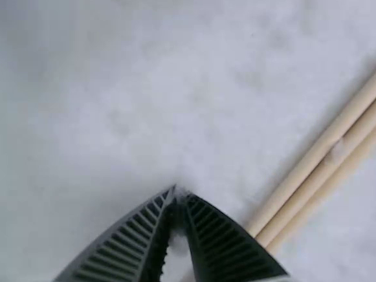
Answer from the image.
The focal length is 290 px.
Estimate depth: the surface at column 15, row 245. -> About 13.6 cm
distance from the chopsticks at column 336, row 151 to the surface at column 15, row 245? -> About 14.6 cm
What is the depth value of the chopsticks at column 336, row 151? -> About 11.2 cm
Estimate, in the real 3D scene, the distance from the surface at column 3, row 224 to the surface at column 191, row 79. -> About 10.7 cm
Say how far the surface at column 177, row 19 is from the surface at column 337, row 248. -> About 11.4 cm
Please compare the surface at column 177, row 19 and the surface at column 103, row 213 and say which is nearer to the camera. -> The surface at column 177, row 19
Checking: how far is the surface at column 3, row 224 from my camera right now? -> About 13.3 cm
